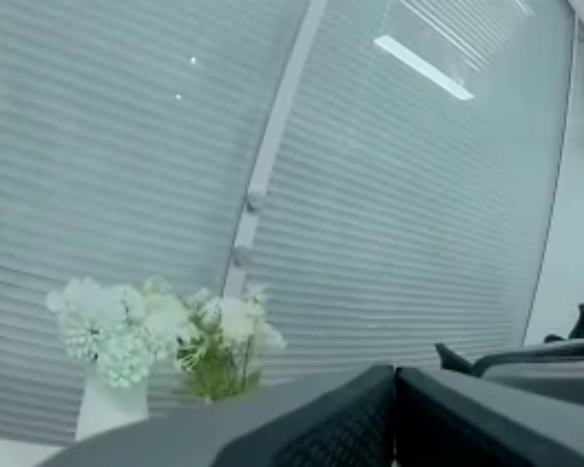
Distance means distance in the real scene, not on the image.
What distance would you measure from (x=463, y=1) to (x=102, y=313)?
105.3 cm

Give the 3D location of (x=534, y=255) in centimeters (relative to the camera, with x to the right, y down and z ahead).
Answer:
(85.5, 9.4, 98.2)

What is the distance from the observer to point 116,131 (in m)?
0.519

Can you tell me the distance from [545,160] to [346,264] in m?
0.894

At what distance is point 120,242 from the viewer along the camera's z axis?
0.546 meters

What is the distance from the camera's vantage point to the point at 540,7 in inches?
34.19

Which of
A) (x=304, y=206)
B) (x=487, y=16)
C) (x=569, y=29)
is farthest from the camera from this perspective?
(x=569, y=29)

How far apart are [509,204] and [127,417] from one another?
3.477 ft

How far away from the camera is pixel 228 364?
41.8 centimetres

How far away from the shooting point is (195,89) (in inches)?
21.74

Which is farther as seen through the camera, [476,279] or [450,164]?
[476,279]

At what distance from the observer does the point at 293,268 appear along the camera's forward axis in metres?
0.653

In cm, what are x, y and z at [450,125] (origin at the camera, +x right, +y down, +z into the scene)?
(39.5, -28.3, 75.8)

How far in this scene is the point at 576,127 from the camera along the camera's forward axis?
1.029m

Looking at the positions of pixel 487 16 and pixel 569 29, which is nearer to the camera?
pixel 487 16

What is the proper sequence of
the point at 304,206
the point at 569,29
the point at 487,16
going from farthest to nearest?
the point at 569,29 > the point at 487,16 > the point at 304,206

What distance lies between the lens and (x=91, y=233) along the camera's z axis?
1.732 feet

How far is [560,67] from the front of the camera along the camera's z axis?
3.112 ft

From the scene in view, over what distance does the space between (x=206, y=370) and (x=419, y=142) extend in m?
0.639

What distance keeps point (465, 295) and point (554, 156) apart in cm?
69.9

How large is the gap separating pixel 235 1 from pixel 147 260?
0.473 metres

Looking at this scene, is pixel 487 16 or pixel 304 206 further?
pixel 487 16

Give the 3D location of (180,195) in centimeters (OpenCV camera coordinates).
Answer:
(-18.8, -6.1, 57.1)
